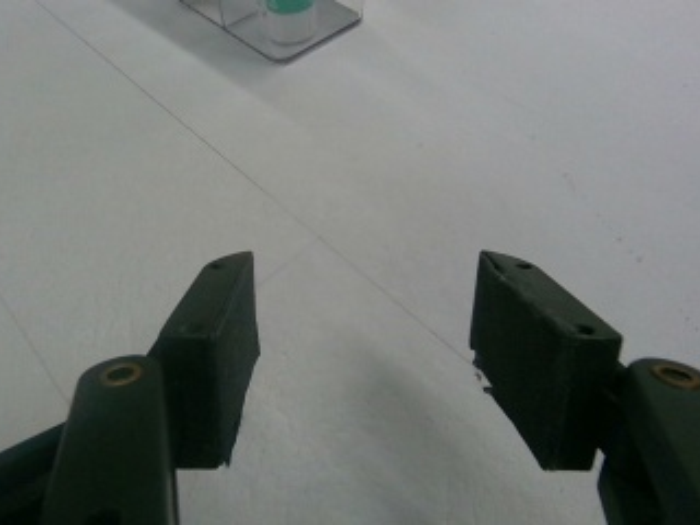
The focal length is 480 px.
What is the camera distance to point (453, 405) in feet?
0.448

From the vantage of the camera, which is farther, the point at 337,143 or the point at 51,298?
the point at 337,143

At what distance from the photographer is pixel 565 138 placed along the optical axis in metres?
0.197

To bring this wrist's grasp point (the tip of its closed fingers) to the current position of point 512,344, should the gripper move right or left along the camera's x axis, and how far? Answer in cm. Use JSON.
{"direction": "right", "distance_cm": 2.6}

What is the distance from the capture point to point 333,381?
139 millimetres

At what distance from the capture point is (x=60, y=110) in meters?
0.201

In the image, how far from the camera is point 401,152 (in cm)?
19.0

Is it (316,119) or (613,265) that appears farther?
(316,119)

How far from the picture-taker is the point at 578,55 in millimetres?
228

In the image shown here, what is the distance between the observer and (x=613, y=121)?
203 millimetres

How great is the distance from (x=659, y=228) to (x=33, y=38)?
0.294 meters

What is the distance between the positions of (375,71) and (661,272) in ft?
0.462

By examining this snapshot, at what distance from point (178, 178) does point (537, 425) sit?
0.152 m

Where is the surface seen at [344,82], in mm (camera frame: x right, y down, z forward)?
(-3, -81, 214)

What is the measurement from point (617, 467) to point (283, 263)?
11.3cm

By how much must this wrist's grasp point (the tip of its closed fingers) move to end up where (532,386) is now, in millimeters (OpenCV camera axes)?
(28, 14, -33)

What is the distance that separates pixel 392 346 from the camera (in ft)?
0.477

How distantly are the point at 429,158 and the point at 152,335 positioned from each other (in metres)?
0.121

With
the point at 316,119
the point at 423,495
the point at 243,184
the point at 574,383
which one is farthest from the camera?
the point at 316,119

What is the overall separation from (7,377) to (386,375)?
112mm

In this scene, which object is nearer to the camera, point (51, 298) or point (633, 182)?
point (51, 298)

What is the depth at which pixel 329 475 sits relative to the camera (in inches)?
4.91

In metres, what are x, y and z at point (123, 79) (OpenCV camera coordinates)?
(-0.104, -0.084, 0.212)

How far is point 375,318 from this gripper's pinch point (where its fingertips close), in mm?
40

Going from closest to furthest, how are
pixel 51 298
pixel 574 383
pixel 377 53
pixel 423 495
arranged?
pixel 574 383
pixel 423 495
pixel 51 298
pixel 377 53

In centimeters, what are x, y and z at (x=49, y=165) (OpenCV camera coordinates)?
(-12.0, -3.9, 18.2)

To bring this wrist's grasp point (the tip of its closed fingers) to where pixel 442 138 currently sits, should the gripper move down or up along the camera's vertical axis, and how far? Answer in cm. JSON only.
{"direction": "up", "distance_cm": 5.6}
